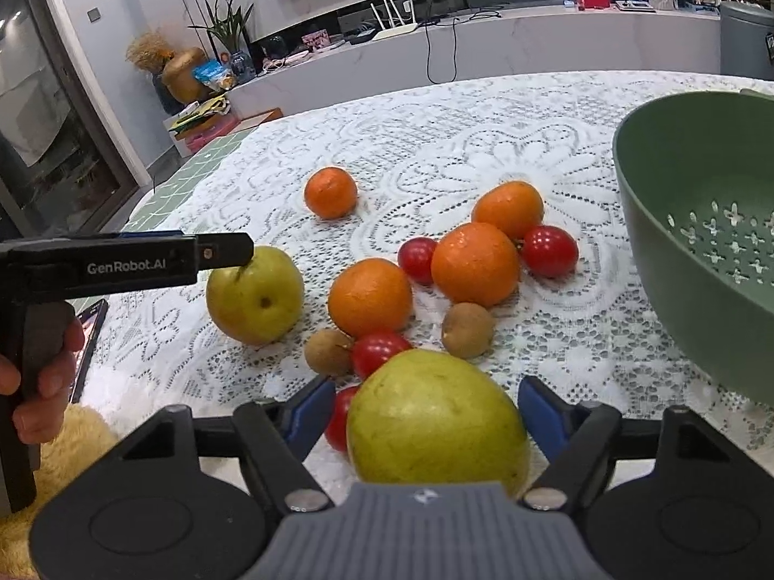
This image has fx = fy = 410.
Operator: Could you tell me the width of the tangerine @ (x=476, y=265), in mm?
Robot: 44mm
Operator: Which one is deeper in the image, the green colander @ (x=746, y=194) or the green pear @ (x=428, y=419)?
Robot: the green colander
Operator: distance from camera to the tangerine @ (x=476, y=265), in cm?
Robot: 20.1cm
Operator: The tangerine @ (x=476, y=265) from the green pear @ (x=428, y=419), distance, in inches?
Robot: 4.1in
